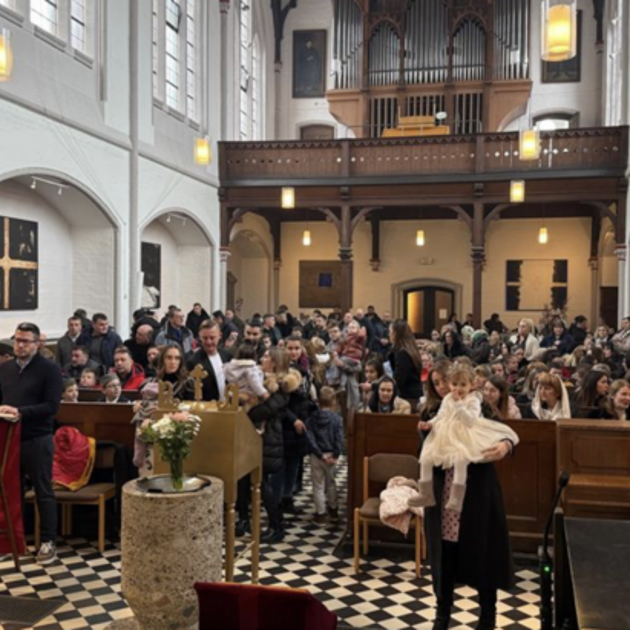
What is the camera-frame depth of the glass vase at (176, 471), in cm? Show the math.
Opposite edges: (176, 455), (176, 491)
Actual size across the view ≈ 19.6 cm
Size in the image = 491 − 455 = 36 px
Focal length ≈ 730 px
Distance from the camera = focal length × actual size / size in the image = 730 × 19.6 / 36 = 397.4 cm
